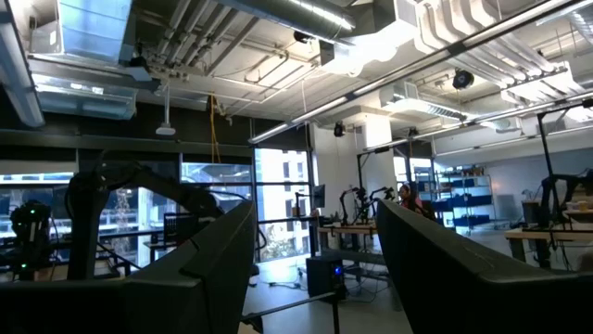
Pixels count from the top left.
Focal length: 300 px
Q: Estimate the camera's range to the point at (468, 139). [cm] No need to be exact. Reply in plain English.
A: It's roughly 451 cm from the lens.
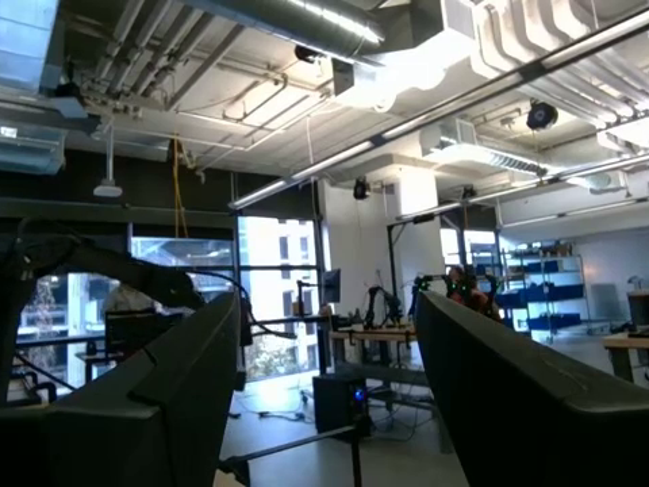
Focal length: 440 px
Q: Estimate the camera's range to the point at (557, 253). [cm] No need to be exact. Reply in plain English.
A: It's roughly 453 cm from the lens.
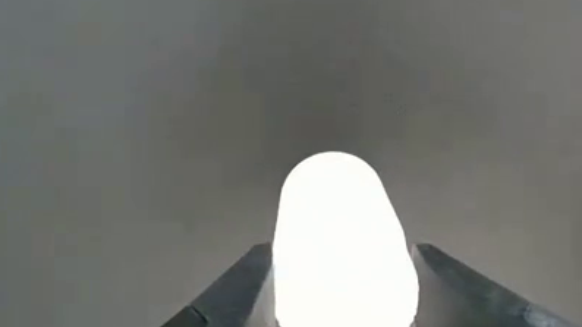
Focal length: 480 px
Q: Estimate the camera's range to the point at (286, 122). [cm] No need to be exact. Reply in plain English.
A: It's roughly 16 cm from the lens.
